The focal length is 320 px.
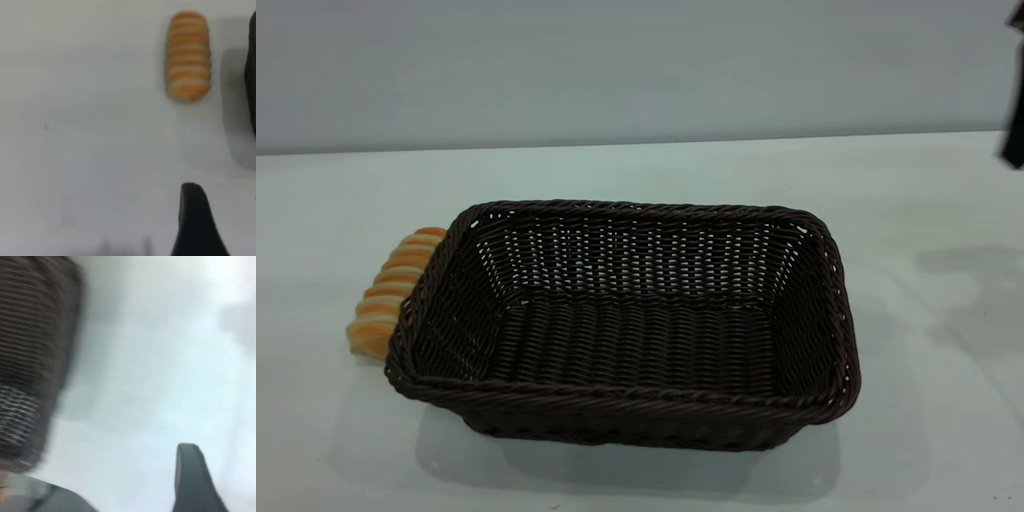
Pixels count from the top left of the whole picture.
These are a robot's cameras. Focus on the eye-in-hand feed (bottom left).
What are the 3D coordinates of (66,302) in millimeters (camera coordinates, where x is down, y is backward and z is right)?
(-67, -269, -51)

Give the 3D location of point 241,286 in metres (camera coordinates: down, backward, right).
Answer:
(-0.075, -0.256, 0.087)

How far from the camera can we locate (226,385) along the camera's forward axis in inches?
11.47

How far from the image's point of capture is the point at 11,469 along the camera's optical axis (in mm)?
281

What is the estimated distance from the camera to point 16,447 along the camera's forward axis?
0.282 m

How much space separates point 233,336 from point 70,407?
0.608ft

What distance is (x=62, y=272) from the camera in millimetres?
262

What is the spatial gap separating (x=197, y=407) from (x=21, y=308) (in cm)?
19.4

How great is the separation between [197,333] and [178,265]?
0.188 ft

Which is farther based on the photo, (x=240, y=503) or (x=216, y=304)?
(x=240, y=503)

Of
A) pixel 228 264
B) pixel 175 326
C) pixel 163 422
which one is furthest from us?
pixel 163 422

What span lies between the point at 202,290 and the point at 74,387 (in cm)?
16.3

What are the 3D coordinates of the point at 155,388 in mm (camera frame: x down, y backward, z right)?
(5, -315, 27)

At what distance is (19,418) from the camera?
310mm

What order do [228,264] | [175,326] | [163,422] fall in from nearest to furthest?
1. [228,264]
2. [175,326]
3. [163,422]

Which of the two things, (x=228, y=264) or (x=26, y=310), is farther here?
(x=26, y=310)

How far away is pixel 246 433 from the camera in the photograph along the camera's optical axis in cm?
30.4

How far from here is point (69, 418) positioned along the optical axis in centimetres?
36.4

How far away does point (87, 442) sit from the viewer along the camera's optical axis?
1.211ft

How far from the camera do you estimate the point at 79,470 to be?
15.34 inches

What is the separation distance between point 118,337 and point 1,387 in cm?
13.7

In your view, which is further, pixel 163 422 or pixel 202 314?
pixel 163 422

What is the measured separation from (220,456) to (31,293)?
239mm
